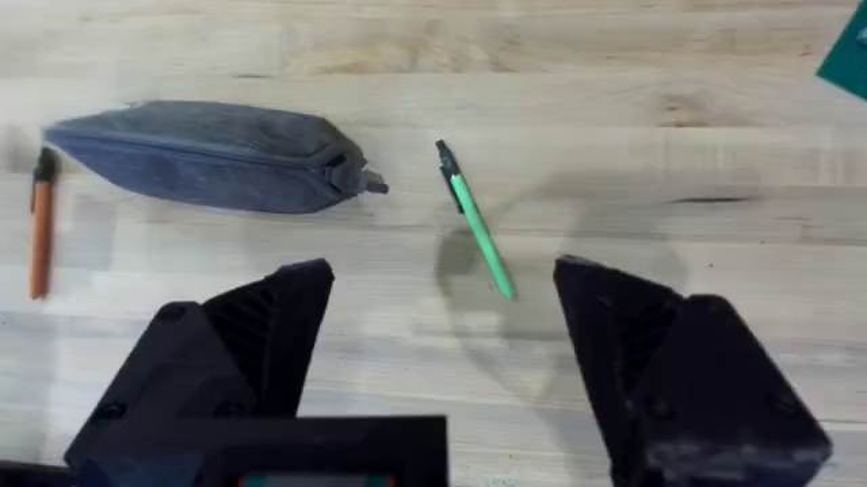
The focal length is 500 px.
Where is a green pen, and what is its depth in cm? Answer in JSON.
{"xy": [476, 233], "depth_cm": 41.6}
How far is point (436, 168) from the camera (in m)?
0.426
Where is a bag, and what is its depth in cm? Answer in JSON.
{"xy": [203, 154], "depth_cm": 36.8}
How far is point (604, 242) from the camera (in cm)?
40.8
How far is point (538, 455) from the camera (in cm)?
42.3
